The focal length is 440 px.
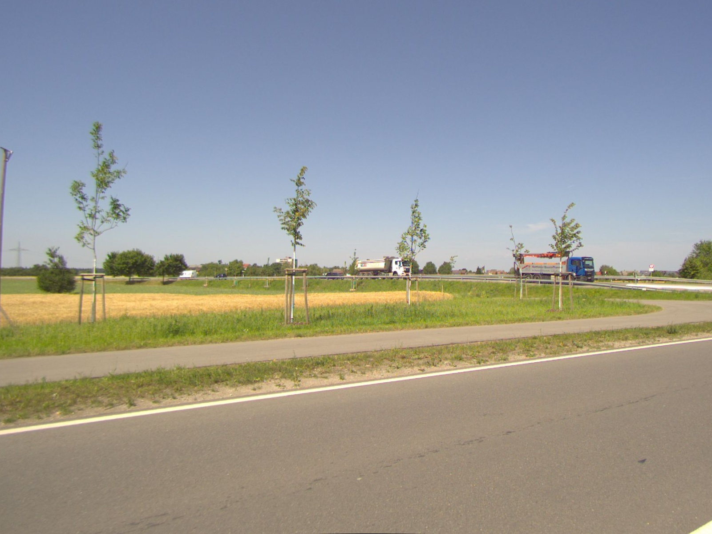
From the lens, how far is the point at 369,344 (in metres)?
9.55

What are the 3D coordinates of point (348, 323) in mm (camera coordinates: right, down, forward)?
(-218, 1660, 13447)

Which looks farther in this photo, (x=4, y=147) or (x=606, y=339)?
(x=4, y=147)

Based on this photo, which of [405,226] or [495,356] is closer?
[495,356]

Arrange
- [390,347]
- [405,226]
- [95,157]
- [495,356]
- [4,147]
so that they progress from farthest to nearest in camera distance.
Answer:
[405,226] > [95,157] > [4,147] > [390,347] > [495,356]

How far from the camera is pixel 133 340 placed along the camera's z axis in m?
10.2

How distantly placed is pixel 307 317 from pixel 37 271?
66.1 metres

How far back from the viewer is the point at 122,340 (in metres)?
10.2

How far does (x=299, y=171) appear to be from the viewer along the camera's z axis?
558 inches

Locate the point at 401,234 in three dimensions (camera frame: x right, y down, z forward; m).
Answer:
(2.67, -1.78, 25.22)

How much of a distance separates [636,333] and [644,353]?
2.94 meters

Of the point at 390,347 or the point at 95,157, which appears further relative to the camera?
the point at 95,157

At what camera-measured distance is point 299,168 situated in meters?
14.1

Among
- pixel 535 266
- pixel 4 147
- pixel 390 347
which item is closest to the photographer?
pixel 390 347

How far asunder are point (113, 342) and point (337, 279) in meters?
66.4

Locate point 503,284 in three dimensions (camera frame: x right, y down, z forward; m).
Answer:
(16.22, 1.86, 47.43)

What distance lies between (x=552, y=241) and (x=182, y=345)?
1678 cm

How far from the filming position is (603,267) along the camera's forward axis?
5543 cm

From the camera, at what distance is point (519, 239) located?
3026 cm

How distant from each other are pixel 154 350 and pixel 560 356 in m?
7.74

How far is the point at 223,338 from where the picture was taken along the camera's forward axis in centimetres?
1094

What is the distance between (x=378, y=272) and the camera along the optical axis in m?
70.4

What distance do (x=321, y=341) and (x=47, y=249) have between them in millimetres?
69499
